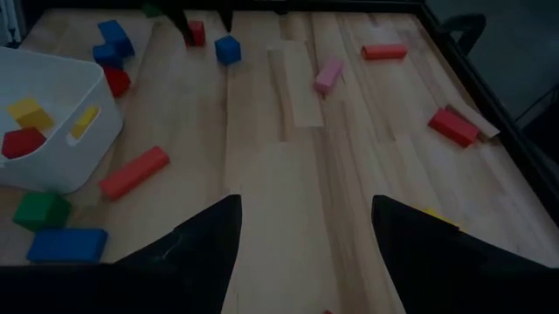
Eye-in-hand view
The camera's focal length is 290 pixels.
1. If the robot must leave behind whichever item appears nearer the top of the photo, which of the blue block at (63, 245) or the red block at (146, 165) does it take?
The blue block
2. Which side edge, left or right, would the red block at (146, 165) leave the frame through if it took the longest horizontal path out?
Right
